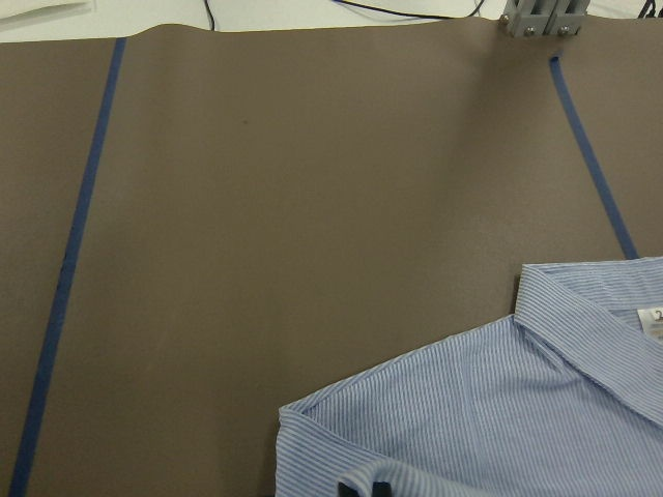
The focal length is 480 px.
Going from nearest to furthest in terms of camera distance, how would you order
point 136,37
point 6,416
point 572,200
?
point 6,416 → point 572,200 → point 136,37

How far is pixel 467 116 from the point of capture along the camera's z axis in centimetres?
40.6

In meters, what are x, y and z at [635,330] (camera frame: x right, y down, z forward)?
(0.198, 0.052, 0.314)

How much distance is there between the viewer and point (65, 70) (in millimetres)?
434

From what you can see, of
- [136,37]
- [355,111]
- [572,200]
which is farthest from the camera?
[136,37]

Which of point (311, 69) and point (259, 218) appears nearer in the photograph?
point (259, 218)

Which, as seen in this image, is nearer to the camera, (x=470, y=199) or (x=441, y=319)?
(x=441, y=319)

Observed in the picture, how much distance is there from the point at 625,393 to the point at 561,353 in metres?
0.042

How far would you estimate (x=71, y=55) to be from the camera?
1.456ft

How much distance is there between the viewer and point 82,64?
438 mm

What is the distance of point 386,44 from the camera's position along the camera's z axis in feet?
1.475

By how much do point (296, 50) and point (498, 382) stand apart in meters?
0.335

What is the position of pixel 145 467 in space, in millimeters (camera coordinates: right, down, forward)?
(-106, 124, 275)

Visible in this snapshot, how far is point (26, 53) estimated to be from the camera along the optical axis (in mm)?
445

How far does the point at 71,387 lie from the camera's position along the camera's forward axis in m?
0.297

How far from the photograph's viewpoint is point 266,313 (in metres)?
0.321

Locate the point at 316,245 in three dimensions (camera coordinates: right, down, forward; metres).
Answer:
(-0.011, -0.004, 0.346)

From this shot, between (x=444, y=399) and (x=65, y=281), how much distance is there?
0.265 meters

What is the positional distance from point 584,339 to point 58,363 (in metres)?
0.336

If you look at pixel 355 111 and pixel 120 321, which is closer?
pixel 120 321

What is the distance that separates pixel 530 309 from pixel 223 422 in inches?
8.22

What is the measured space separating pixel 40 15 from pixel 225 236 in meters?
0.519

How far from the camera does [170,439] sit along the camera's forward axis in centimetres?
28.2
